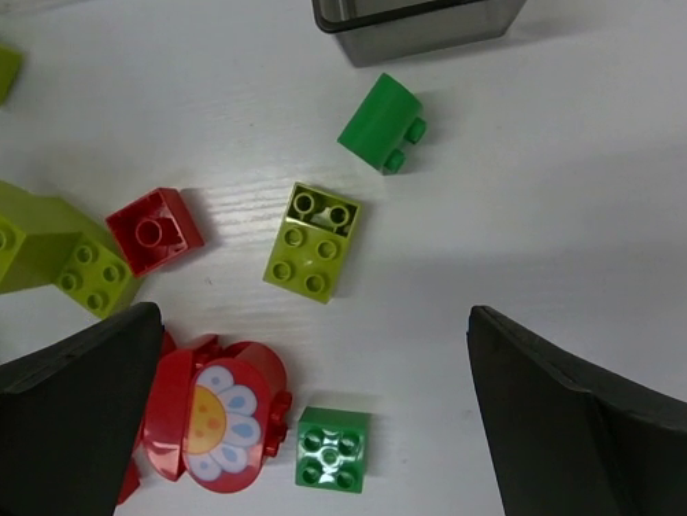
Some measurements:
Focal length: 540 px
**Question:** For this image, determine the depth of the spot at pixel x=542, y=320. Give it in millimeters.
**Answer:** It's roughly 247 millimeters from the lens.

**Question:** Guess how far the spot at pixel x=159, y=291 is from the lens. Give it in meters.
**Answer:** Maybe 0.270 meters.

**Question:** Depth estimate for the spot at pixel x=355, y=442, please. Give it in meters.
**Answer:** That's 0.243 meters.

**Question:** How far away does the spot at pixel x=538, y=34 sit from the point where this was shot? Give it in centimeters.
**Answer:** Roughly 23.7 centimeters.

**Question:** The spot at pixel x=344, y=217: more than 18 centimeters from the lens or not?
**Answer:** Yes

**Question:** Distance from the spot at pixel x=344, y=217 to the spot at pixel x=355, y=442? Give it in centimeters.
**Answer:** Just about 10.1 centimeters.

